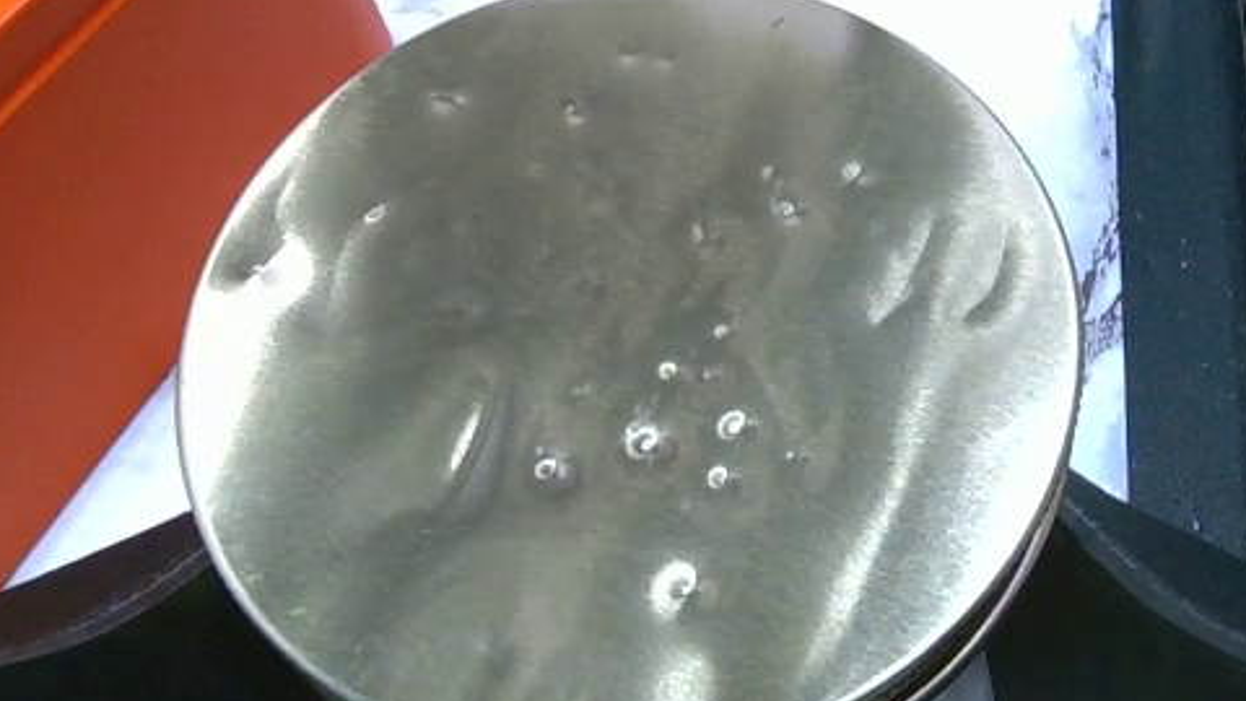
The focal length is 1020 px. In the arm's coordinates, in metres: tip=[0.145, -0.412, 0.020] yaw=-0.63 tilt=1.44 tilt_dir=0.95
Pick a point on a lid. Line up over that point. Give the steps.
Lid: pixel (632, 364)
Going straight down, the gripper lands at: (685, 441)
Offset right in the image ≈ 0.004 m
Offset up in the image ≈ -0.021 m, ignoring height (the point only appears above the landing spot because of the viewpoint)
Image right, in the arm's axes = (cos(yaw), sin(yaw)) = (cos(-0.63), sin(-0.63)) = (0.808, -0.589)
Image up, in the arm's axes = (-sin(yaw), cos(yaw)) = (0.589, 0.808)
Move = offset right × image right + offset up × image up = 0.004 × (0.808, -0.589) + (-0.021) × (0.589, 0.808) = (-0.009, -0.019) m
Goal = tip + move = (0.145, -0.412) + (-0.009, -0.019) = (0.136, -0.431) m
Length of the move = √((-0.009)² + (-0.019)²) = 0.021 m
Lined up to begin with (within 0.02 m)? 0.021 ≥ 0.02, so no
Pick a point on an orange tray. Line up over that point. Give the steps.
Orange tray: pixel (112, 48)
Going straight down, the gripper lands at: (685, 441)
Offset right in the image ≈ -0.076 m
Offset up in the image ≈ 0.043 m
Image right, in the arm's axes = (cos(yaw), sin(yaw)) = (cos(-0.63), sin(-0.63)) = (0.808, -0.589)
Image up, in the arm's axes = (-sin(yaw), cos(yaw)) = (0.589, 0.808)
Move = offset right × image right + offset up × image up = -0.076 × (0.808, -0.589) + 0.043 × (0.589, 0.808) = (-0.036, 0.080) m
Goal = tip + move = (0.145, -0.412) + (-0.036, 0.080) = (0.109, -0.332) m
Length of the move = √((-0.036)² + 0.080²) = 0.088 m
Lined up to begin with (within 0.02 m)? 0.088 ≥ 0.02, so no
